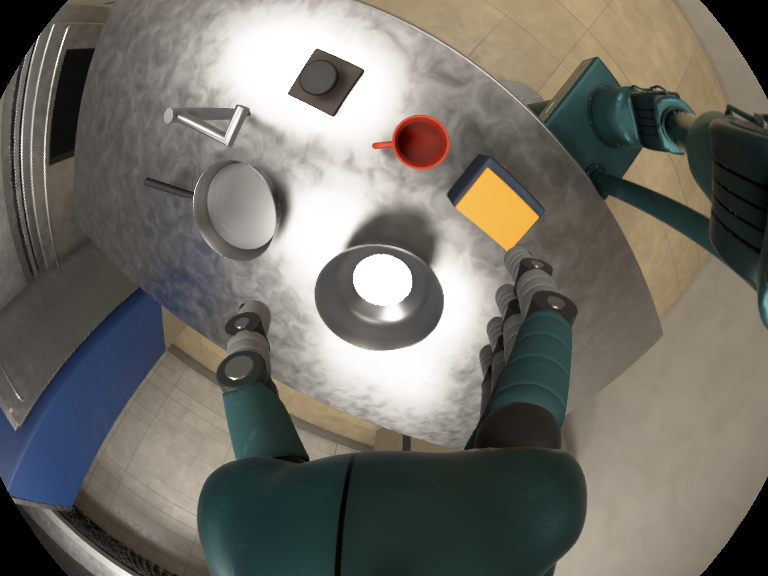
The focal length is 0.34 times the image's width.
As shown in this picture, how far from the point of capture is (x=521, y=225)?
403 mm

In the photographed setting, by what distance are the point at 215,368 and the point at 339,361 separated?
2622mm

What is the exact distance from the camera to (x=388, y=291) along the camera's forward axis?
0.597m

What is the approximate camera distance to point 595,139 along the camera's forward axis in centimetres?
41.9

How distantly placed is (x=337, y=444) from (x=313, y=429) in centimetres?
37.4

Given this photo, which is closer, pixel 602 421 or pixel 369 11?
pixel 369 11

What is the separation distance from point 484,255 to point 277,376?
78.9 cm

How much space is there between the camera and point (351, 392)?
33.25 inches

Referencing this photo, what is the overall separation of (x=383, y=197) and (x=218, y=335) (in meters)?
0.732

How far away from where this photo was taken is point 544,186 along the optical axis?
433 millimetres

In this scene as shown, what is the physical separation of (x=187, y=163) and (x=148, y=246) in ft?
1.206

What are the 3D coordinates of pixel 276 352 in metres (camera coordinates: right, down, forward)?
(-0.349, 0.210, 0.771)

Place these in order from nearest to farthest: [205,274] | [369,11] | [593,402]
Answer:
1. [369,11]
2. [205,274]
3. [593,402]

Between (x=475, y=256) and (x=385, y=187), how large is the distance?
0.793 feet

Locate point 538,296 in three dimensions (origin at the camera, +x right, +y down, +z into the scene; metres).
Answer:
(0.053, 0.003, 0.077)

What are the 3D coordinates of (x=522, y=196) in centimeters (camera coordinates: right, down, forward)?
(23.8, -15.8, 38.1)

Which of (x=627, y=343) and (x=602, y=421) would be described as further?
(x=602, y=421)

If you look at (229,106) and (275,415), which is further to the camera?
(229,106)

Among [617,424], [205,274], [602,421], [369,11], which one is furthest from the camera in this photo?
[602,421]

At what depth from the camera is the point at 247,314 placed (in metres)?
0.124

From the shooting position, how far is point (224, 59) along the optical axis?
0.322 metres

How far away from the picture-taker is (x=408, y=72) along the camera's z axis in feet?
1.147

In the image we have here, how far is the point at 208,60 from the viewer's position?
31.7 cm
